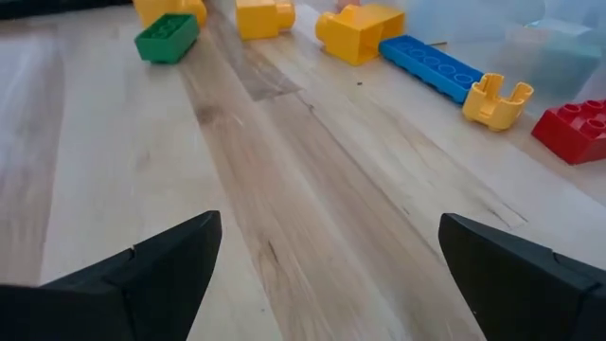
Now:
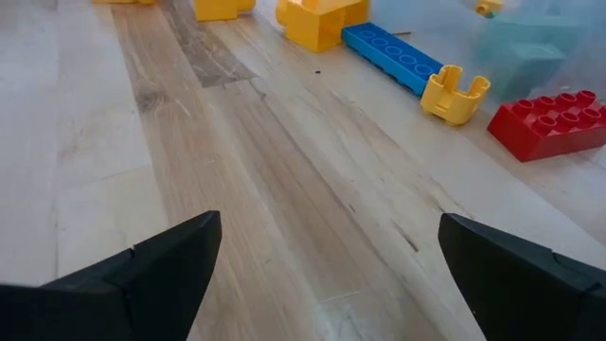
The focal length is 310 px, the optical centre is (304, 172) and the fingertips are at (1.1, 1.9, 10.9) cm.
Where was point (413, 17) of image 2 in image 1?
[449, 28]
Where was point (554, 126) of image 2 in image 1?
[603, 129]
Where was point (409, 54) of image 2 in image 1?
[448, 64]
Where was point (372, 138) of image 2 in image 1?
[417, 145]
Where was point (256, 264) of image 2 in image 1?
[321, 262]
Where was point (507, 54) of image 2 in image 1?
[548, 59]
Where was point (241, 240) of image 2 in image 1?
[305, 239]
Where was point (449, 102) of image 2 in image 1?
[492, 108]
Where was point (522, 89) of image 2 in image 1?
[566, 93]
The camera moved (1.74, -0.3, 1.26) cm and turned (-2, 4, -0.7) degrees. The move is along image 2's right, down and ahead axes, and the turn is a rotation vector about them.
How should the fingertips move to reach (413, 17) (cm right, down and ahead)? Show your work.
Match in image 1: (449, 28)
Lens distortion: small
Without the rotation = (449, 28) rotated by (2, -4, 0.7) degrees = (427, 21)
Parallax in x = 427 - 413 = 14 px
Pixels from centre = 427 - 304 = 123 px
Depth = (focal length * move right - pixels from centre * move ahead) / parallax = (310 * 1.74 - 123 * 1.26) / 14 = (539.4 - 154.98) / 14 = 384.42 / 14 = 27.5 cm
Right of the camera = (x - centre x) * depth / focal length = (413 - 304) * 27.5 / 310 = 9.7 cm
Down from the camera = (y - centre y) * depth / focal length = (17 - 172) * 27.5 / 310 = -13.8 cm
From the fingertips = (right, down, depth) - fingertips = (9.7, -13.8, 27.5) - (1.1, 1.9, 10.9) = (8.6, -15.7, 16.6) cm
Would the fingertips close on that exact spot? no
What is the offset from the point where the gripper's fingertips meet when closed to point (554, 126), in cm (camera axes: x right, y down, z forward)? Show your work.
Match in image 1: (603, 129)
Lens distortion: small
Without the rotation = (603, 129) rotated by (2, -4, 0.7) degrees = (566, 124)
Parallax in x = 566 - 554 = 12 px
Pixels from centre = 566 - 304 = 262 px
Depth = (focal length * move right - pixels from centre * move ahead) / parallax = (310 * 1.74 - 262 * 1.26) / 12 = (539.4 - 330.12) / 12 = 209.28 / 12 = 17.4 cm
Right of the camera: about 14.2 cm
Down from the camera: about -2.6 cm
From the fingertips = (right, down, depth) - fingertips = (14.2, -2.6, 17.4) - (1.1, 1.9, 10.9) = (13.1, -4.5, 6.5) cm
Would the fingertips close on that exact spot? no
